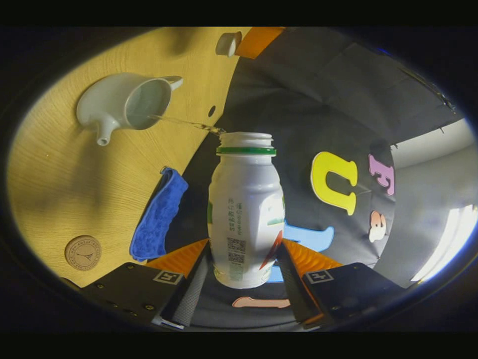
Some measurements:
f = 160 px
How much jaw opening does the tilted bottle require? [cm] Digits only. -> 5.2
